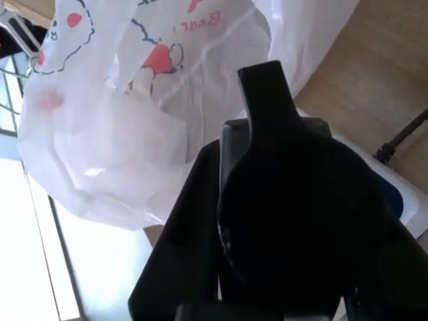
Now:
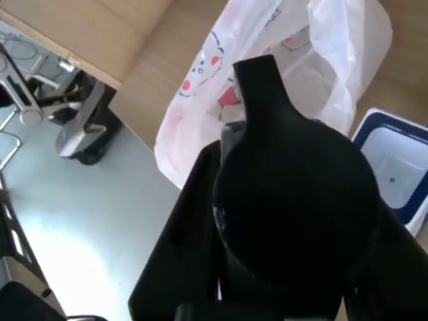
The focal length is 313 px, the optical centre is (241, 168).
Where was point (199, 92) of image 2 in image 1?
[70, 66]
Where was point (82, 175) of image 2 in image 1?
hidden
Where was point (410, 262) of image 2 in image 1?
on the gripper
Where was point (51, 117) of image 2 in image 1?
hidden
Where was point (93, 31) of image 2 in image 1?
out of view
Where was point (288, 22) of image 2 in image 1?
out of view
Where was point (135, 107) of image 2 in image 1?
hidden
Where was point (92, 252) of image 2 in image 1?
hidden
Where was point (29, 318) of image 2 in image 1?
out of view
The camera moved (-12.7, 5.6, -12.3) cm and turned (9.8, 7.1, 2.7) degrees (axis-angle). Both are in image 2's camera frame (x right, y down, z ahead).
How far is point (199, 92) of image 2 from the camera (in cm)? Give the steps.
In image 1: (70, 66)
Lens distortion: small
Without the rotation = (70, 66) rotated by (-9.8, -7.1, -2.7) degrees = (20, 126)
Shift in x = 20 − 199 = -179 px
Pixels from centre = 20 − 241 = -221 px
Depth = (focal length × move right − pixels from centre × move ahead) ÷ shift = (313 × (-12.7) − (-221) × (-12.3)) ÷ (-179) = (-3975.1 − 2718.3) ÷ (-179) = -6693.4 ÷ (-179) = 37.4 cm
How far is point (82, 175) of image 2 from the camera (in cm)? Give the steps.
In image 1: hidden, so can't triangulate
Depth by eye ≈ 189.7 cm
